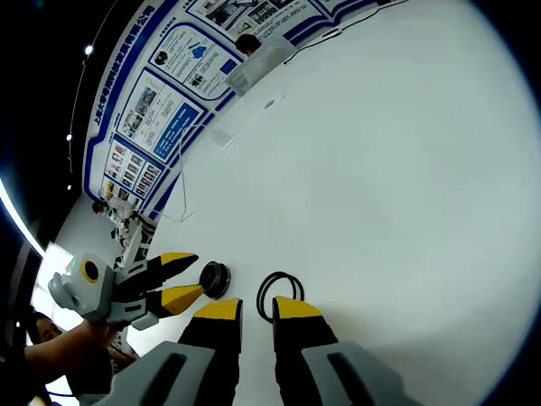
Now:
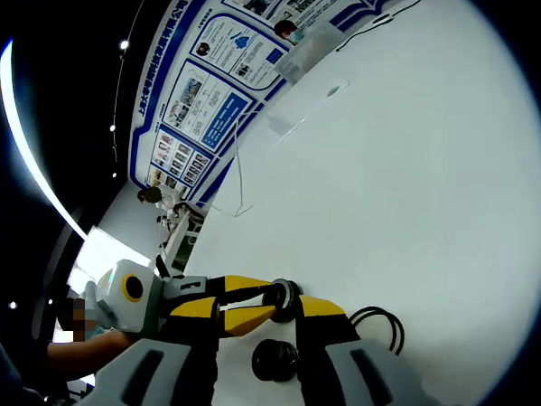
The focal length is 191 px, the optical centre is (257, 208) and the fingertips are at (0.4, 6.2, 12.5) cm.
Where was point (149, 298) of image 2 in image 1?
[104, 281]
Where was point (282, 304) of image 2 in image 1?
[211, 282]
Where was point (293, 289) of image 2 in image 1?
[220, 270]
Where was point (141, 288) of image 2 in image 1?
[97, 271]
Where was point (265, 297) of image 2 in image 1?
[201, 279]
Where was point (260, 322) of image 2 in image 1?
[194, 298]
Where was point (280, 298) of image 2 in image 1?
[210, 277]
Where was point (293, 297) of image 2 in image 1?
[220, 277]
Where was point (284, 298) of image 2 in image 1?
[214, 277]
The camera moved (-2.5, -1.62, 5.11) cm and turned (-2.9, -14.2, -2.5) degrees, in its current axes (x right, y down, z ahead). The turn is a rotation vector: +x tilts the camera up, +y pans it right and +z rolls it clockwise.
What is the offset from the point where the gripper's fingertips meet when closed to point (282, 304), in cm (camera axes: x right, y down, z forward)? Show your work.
Match in image 1: (211, 282)
Lens distortion: too large to triangulate
Depth by eye ≈ 15.6 cm
Right of the camera ≈ 2.2 cm
Down from the camera ≈ 8.6 cm
From the fingertips = (right, down, depth) − fingertips = (2.2, 8.6, 15.6) − (0.4, 6.2, 12.5) = (1.8, 2.4, 3.1) cm
If I closed now, would that point be between the fingertips? no
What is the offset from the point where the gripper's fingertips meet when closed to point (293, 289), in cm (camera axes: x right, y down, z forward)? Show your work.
Match in image 1: (220, 270)
Lens distortion: too large to triangulate
Depth by eye ≈ 16.2 cm
Right of the camera ≈ 3.2 cm
Down from the camera ≈ 7.4 cm
From the fingertips = (right, down, depth) − fingertips = (3.2, 7.4, 16.2) − (0.4, 6.2, 12.5) = (2.8, 1.2, 3.7) cm
If I closed now, would that point be between the fingertips? no
